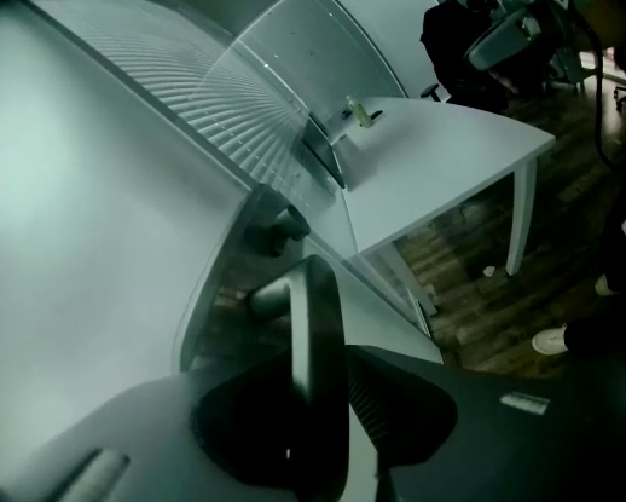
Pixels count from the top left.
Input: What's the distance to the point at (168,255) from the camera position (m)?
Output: Somewhere near 0.127 metres.
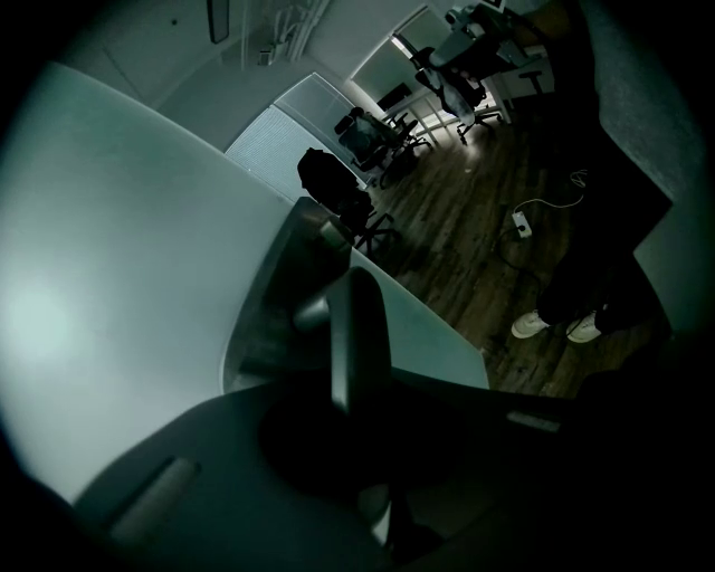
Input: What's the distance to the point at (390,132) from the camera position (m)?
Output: Somewhere near 1.918 metres.
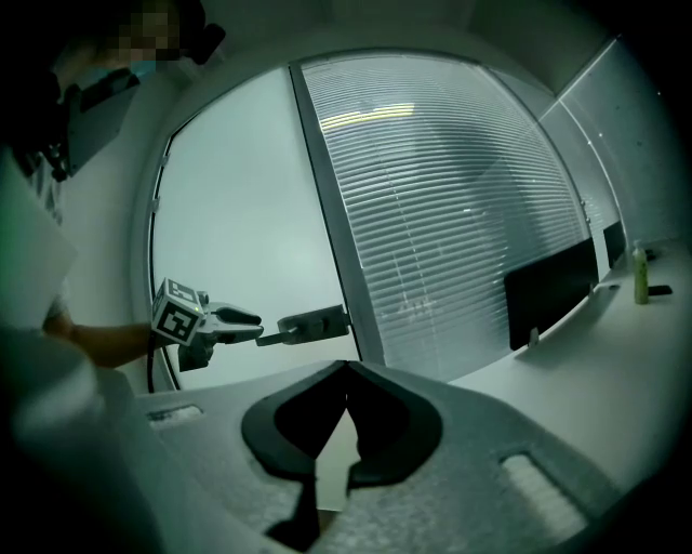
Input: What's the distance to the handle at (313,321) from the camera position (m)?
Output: Somewhere near 0.363 metres.
